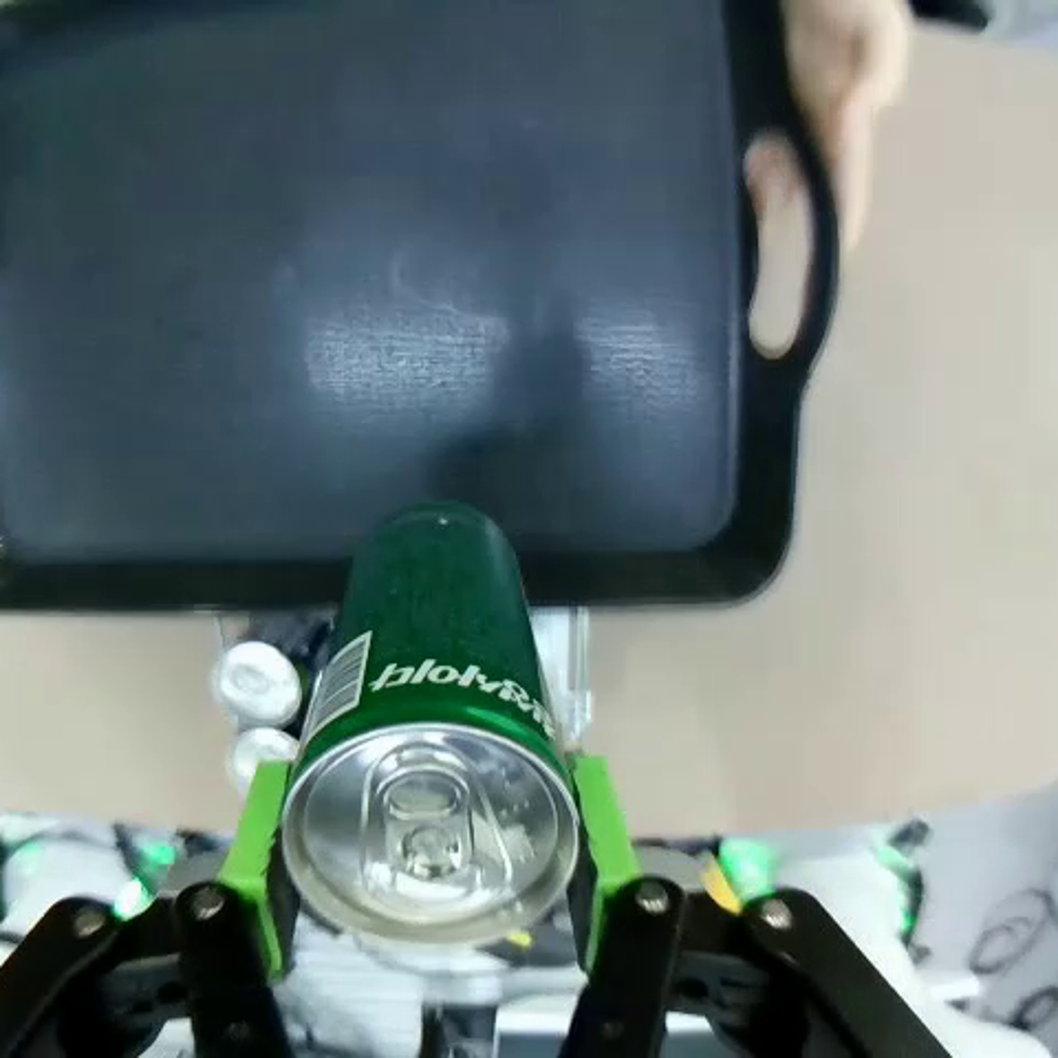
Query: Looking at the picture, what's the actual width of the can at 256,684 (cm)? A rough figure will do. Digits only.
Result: 5
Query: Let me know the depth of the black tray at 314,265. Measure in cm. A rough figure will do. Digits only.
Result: 31
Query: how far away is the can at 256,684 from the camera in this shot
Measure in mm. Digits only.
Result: 431
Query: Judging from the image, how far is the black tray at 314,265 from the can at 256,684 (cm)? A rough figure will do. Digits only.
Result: 23
